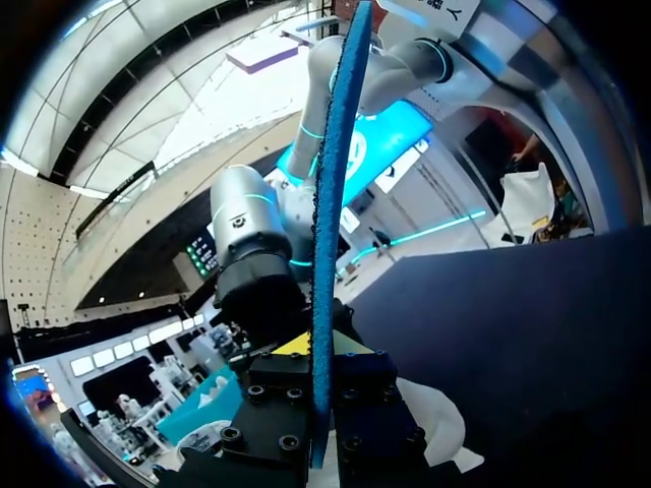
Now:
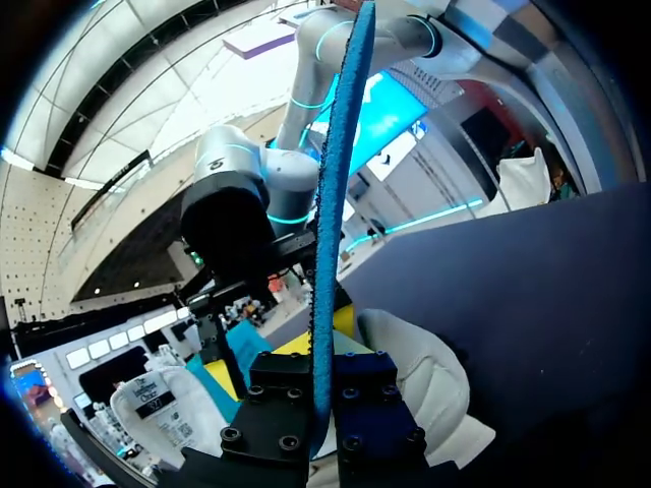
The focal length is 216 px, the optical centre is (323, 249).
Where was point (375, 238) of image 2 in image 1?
[381, 250]
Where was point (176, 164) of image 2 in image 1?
[181, 176]
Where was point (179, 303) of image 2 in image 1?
[184, 314]
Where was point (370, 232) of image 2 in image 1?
[375, 244]
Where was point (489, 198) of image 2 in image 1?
[493, 211]
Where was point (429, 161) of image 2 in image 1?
[433, 173]
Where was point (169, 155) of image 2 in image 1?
[174, 166]
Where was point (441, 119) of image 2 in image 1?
[446, 133]
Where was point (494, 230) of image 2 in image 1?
[497, 266]
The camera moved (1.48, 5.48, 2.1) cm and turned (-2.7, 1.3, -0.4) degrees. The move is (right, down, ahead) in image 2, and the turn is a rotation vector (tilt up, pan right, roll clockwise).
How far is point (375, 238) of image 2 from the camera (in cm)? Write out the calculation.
Match in image 1: (381, 250)
Lens distortion: small
Corrected for the turn = (381, 250) rotated by (2.7, -1.3, 0.4) degrees = (376, 240)
Parallax in y = 240 - 238 = 2 px, too small to triangulate
Estimated depth ~ 565.3 cm
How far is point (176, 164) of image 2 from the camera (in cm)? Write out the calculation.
Match in image 1: (181, 176)
Lens distortion: too large to triangulate
Estimated depth ~ 520.5 cm
